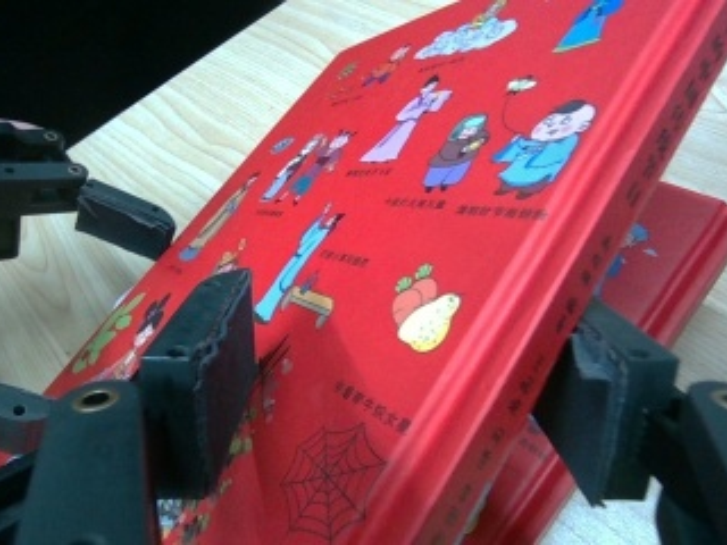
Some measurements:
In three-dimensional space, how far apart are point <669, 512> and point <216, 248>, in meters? 0.15
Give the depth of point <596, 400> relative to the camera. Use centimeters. 7
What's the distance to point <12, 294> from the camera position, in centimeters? 26
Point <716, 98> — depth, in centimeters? 24
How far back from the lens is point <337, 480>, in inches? 3
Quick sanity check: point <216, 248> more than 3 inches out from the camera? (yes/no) yes
